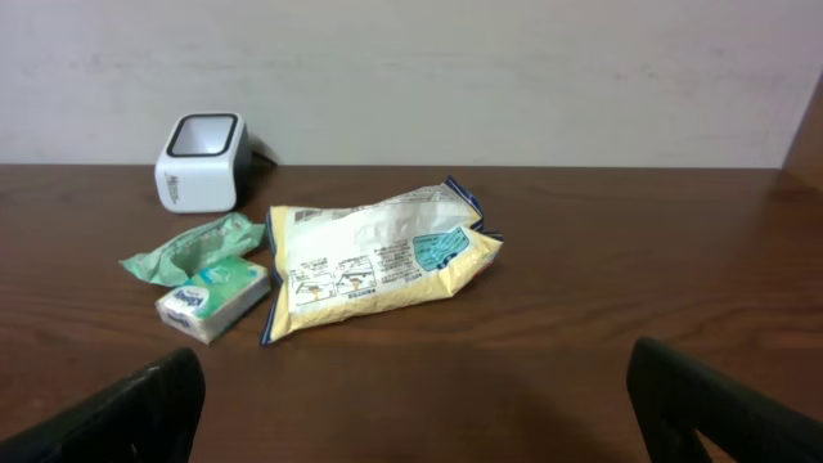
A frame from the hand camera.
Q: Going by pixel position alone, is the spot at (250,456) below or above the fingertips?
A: Below.
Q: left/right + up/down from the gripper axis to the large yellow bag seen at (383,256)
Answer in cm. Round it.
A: 2 cm to the left, then 9 cm down.
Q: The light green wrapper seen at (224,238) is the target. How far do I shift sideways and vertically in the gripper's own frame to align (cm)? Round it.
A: 18 cm to the left, then 10 cm down.
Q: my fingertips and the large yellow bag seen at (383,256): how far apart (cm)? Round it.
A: 24 cm.
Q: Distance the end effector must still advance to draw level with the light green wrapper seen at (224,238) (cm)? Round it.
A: 28 cm.
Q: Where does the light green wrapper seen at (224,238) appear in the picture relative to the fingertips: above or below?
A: Above.
